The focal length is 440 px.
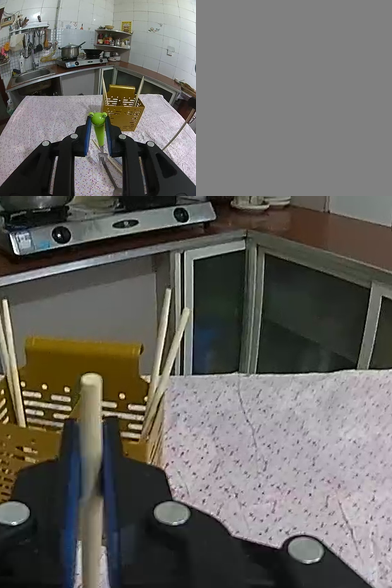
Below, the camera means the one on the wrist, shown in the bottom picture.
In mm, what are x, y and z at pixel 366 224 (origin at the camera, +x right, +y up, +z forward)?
(721, 628, 1571)

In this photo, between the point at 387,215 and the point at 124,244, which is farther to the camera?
the point at 387,215

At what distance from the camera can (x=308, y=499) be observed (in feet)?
1.426

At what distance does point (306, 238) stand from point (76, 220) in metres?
0.737

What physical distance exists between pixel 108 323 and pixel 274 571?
1316 mm

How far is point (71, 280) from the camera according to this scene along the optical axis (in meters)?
1.173

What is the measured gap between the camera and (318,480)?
458 millimetres

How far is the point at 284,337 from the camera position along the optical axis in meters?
1.554

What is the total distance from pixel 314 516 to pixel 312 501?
0.020 meters

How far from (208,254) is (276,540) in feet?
3.774

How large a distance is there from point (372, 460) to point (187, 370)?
3.667 ft

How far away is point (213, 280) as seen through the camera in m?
1.456

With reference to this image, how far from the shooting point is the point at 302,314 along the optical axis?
4.744ft

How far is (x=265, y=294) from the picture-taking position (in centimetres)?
154.0

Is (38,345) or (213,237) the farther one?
(213,237)

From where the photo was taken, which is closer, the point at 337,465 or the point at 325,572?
the point at 325,572

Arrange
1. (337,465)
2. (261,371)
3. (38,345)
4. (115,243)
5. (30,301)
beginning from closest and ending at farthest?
(38,345) → (337,465) → (30,301) → (115,243) → (261,371)

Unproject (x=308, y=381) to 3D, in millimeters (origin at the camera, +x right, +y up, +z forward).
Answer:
(168, 11, 627)

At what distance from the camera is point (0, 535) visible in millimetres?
67

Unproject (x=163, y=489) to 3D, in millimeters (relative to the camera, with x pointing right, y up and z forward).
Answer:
(-6, -21, 91)

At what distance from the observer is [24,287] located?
1086mm

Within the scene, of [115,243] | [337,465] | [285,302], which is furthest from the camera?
[285,302]

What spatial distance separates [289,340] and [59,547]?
153.0 centimetres
